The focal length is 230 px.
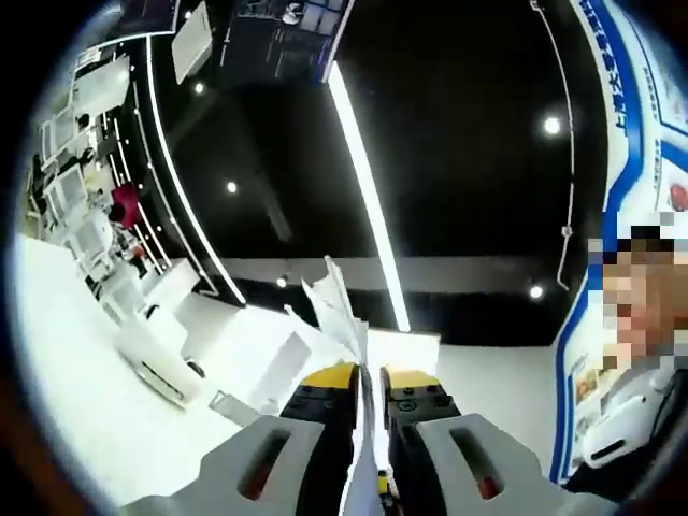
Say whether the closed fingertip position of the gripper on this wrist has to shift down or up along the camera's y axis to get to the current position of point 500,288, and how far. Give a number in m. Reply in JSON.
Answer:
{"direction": "down", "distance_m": 0.293}

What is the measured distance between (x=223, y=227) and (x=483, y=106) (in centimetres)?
395.6

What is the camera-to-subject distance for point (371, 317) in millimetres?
3385

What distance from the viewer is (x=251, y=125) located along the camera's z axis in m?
2.045

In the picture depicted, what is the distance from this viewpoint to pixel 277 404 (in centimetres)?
199.1

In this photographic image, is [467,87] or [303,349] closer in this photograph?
[467,87]

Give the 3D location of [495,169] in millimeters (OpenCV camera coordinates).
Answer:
(1143, -784, 1630)

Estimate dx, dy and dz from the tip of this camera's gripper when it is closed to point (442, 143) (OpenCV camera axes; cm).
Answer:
(67.5, -104.5, 156.5)

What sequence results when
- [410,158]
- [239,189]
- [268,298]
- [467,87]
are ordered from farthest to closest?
[268,298], [239,189], [410,158], [467,87]

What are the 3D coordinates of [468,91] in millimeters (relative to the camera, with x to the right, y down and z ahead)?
(846, -1359, 1325)

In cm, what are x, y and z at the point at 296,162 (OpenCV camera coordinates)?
(-73.5, -104.0, 222.0)

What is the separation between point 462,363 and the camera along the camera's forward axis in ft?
7.942

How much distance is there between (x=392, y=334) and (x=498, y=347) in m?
1.524

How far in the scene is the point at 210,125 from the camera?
2128mm

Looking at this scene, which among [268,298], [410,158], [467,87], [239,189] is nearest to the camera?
[467,87]

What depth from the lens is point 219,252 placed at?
379.7 centimetres

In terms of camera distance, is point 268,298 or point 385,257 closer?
point 385,257

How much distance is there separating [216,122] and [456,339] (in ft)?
14.291

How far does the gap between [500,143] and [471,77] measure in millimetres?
616

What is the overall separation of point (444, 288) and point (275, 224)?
231.2cm

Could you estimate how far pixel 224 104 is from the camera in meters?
1.909

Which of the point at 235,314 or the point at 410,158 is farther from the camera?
the point at 235,314

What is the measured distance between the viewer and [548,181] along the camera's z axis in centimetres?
144.1

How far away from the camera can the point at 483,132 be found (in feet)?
4.891

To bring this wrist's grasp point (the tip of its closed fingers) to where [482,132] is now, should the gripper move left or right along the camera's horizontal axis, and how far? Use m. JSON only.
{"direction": "right", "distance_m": 0.988}

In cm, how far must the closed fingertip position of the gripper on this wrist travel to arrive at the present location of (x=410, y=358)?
299.3

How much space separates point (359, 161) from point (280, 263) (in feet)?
7.093
